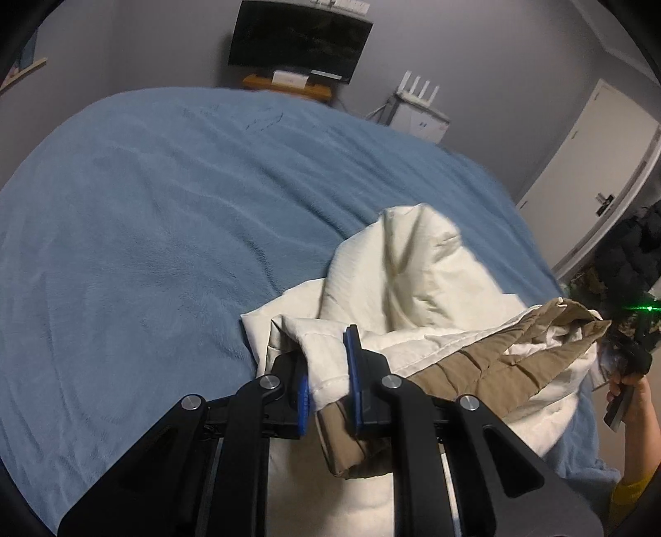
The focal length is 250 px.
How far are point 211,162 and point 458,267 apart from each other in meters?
0.42

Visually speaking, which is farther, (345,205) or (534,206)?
(534,206)

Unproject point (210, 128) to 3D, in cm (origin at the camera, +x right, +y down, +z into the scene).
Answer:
(-25.7, -30.1, 44.0)

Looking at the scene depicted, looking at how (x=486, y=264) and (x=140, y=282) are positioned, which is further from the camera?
(x=486, y=264)

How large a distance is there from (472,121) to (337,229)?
165.1 centimetres

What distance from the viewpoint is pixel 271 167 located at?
41.1 centimetres

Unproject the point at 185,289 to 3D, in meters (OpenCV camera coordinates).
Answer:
(-0.164, 0.023, 0.254)

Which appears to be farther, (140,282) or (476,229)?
(476,229)

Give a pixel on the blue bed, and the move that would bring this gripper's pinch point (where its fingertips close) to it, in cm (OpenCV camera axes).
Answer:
[165,231], offset (-21.7, -8.5, 15.0)

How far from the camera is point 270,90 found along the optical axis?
0.98 metres

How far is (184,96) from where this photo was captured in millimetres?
514

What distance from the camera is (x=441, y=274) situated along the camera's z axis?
0.29 meters

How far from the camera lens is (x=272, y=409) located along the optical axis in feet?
0.22

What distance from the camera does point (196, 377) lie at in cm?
21.2

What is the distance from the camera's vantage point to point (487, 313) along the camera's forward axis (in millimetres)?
302

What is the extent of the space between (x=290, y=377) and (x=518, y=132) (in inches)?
86.98

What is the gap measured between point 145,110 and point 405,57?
133.9 centimetres

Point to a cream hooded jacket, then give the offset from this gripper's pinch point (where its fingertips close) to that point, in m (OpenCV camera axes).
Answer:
[413,272], offset (0.091, -0.031, 0.141)

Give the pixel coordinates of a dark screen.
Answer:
[301,39]

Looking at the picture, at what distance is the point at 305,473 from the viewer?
177 mm
